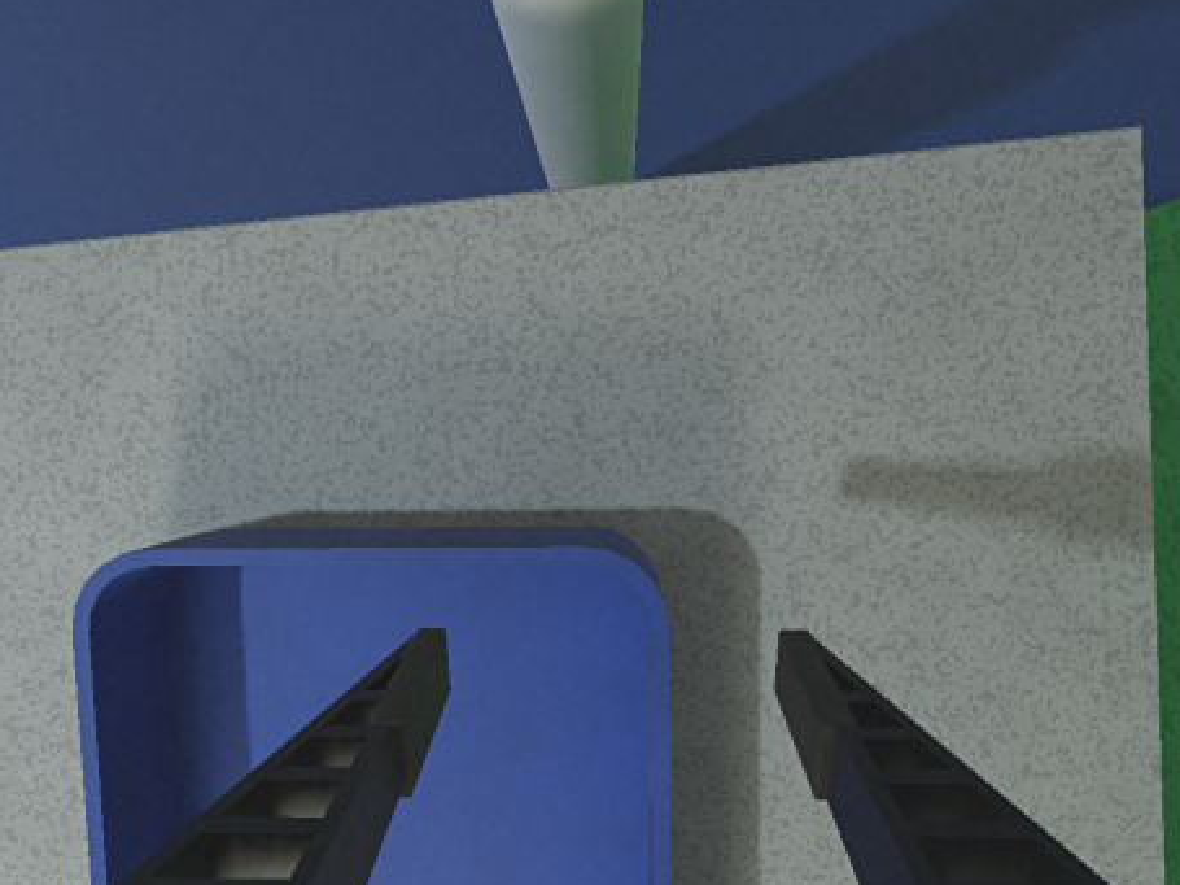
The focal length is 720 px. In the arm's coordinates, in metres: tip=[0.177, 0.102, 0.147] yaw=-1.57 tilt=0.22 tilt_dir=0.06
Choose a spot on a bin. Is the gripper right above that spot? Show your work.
Bin: pixel (494, 824)
Spot straight below the gripper: (615, 563)
Error right in the picture ≈ -0.058 m
Error up in the picture ≈ -0.136 m
Picture right, in the arm's axes = (cos(yaw), sin(yaw)) = (cos(-1.57), sin(-1.57)) = (0.001, -1.000)
Picture up, in the arm's axes = (-sin(yaw), cos(yaw)) = (1.000, 0.001)
Move = error right × picture right + error up × picture up = -0.058 × (0.001, -1.000) + (-0.136) × (1.000, 0.001) = (-0.136, 0.058) m
Goal = tip + move = (0.177, 0.102) + (-0.136, 0.058) = (0.041, 0.160) m
Distance to move = √((-0.136)² + 0.058²) = 0.148 m
Lined up (within 0.02 m)? 0.148 ≥ 0.02, so no
